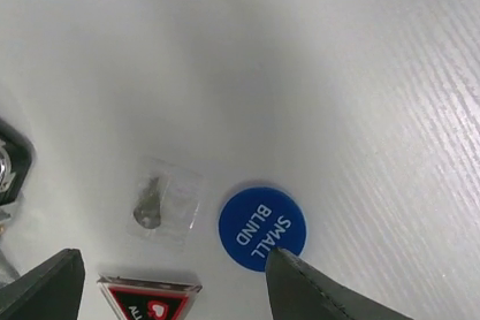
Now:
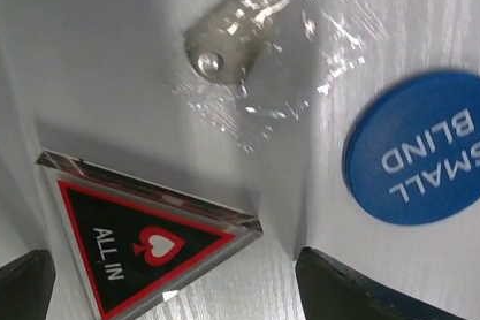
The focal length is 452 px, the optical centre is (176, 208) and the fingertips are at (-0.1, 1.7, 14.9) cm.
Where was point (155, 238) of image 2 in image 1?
[155, 306]
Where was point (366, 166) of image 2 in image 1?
[232, 245]
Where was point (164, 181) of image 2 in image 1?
[153, 277]
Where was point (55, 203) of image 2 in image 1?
[110, 299]
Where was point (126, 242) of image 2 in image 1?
[144, 311]
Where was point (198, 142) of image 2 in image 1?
[156, 255]
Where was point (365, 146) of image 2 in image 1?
[225, 235]
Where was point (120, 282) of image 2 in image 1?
out of view
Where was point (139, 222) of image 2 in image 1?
[145, 299]
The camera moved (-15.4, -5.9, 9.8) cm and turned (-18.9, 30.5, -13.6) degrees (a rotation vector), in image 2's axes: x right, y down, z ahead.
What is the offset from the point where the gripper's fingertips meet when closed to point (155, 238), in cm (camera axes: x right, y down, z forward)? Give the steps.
Match in image 1: (155, 306)
Lens distortion: small
Corrected for the turn = (155, 306) rotated by (18.9, -30.5, 13.6) degrees = (-126, 115)
Shift in x = -126 - 155 = -281 px
Pixels from centre = -126 - 176 = -302 px
Depth = (focal length · move right - pixels from centre · move ahead) / shift = (452 · (-15.4) - (-302) · 9.8) / (-281) = (-6960.8 - (-2959.6)) / (-281) = -4001.2 / (-281) = 14.2 cm
Right of the camera = (x - centre x) · depth / focal length = (155 - 176) · 14.2 / 452 = -0.7 cm
Down from the camera = (y - centre y) · depth / focal length = (238 - 208) · 14.2 / 452 = 0.9 cm
From the fingertips = (right, down, depth) - fingertips = (-0.7, 0.9, 14.2) - (-0.1, 1.7, 14.9) = (-0.6, -0.8, -0.7) cm
Is that point where the fingertips would close? maybe
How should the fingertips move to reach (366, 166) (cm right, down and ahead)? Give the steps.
Match in image 1: (232, 245)
Lens distortion: small
Corrected for the turn = (232, 245) rotated by (18.9, -30.5, 13.6) degrees = (-14, 70)
Shift in x = -14 - 366 = -380 px
Pixels from centre = -14 - 176 = -190 px
Depth = (focal length · move right - pixels from centre · move ahead) / shift = (452 · (-15.4) - (-190) · 9.8) / (-380) = (-6960.8 - (-1862)) / (-380) = -5098.8 / (-380) = 13.4 cm
Right of the camera = (x - centre x) · depth / focal length = (366 - 176) · 13.4 / 452 = 5.6 cm
Down from the camera = (y - centre y) · depth / focal length = (166 - 208) · 13.4 / 452 = -1.2 cm
From the fingertips = (right, down, depth) - fingertips = (5.6, -1.2, 13.4) - (-0.1, 1.7, 14.9) = (5.7, -2.9, -1.5) cm
Is that point where the fingertips would close? no
